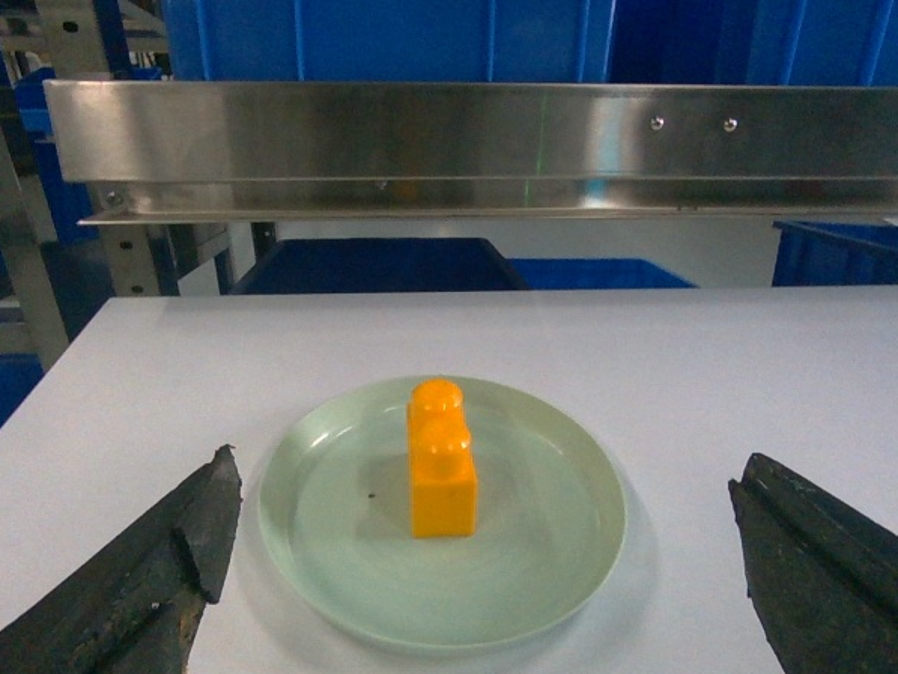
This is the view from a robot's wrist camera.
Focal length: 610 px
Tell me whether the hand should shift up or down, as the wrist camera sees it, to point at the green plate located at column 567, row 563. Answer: down
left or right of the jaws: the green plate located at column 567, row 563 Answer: right
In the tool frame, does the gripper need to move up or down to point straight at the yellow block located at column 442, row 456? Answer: down
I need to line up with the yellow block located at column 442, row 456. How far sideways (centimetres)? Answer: left 0.1 centimeters
